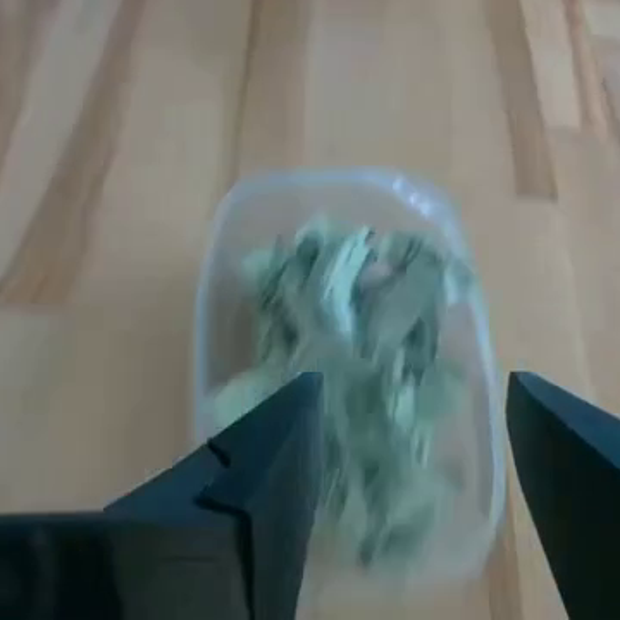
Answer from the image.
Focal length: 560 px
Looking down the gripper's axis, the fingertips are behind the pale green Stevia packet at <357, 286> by 8.7 centimeters.
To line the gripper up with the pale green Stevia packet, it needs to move 1.7 centimeters left.
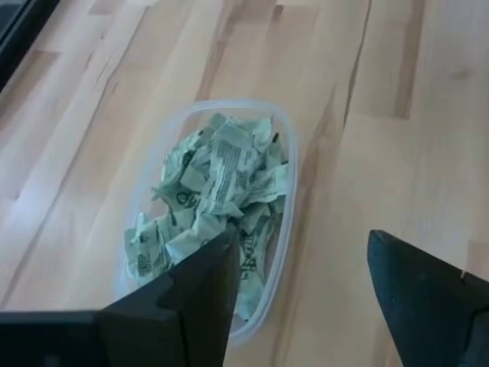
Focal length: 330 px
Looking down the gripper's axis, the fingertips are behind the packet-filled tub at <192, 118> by 18.2 centimeters.
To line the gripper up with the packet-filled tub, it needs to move 8.0 centimeters left.
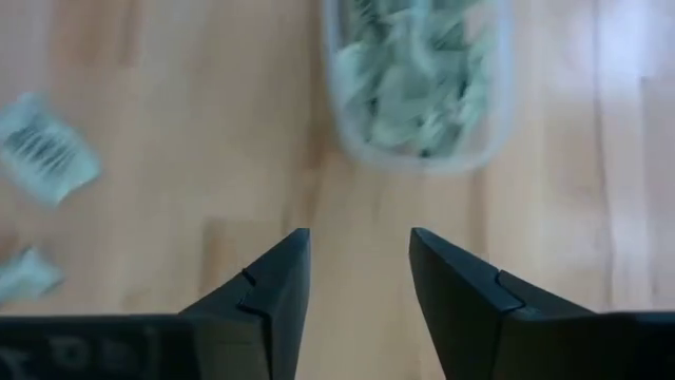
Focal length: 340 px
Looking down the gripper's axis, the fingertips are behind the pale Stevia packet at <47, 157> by 7.0 centimeters.
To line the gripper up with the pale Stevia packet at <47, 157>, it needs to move 15.6 centimeters left.
